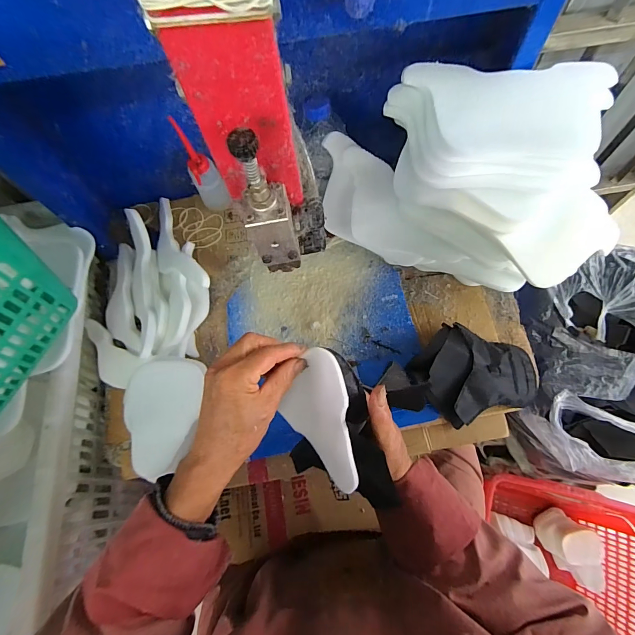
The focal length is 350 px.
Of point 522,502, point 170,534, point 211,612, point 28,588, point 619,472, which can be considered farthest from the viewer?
point 522,502

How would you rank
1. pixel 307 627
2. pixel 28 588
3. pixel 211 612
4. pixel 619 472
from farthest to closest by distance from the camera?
pixel 619 472 → pixel 211 612 → pixel 28 588 → pixel 307 627

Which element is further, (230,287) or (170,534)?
(230,287)

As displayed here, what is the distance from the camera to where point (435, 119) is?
0.424m

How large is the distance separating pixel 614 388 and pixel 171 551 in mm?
706

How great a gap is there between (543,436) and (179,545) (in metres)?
0.640

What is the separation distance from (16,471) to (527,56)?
32.58 inches

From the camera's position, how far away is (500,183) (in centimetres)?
41.4

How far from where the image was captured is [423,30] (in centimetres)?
47.3

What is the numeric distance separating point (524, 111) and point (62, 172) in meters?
0.655

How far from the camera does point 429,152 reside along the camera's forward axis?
0.425 meters

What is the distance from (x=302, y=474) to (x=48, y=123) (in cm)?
64.1

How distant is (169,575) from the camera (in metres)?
0.278

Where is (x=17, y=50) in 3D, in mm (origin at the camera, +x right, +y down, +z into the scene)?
(-276, -245, 341)

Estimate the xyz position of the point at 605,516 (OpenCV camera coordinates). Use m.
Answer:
(0.751, 0.519, 0.857)

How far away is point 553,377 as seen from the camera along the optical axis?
60.5 centimetres

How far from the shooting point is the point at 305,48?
476 mm

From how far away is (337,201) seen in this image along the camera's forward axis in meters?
0.563

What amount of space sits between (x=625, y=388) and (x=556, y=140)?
1.483 ft

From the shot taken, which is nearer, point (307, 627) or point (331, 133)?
point (307, 627)

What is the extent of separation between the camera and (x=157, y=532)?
10.92 inches

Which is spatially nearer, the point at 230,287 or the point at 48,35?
the point at 48,35

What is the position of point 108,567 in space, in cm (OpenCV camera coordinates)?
(-16.7, 20.1, 27.7)
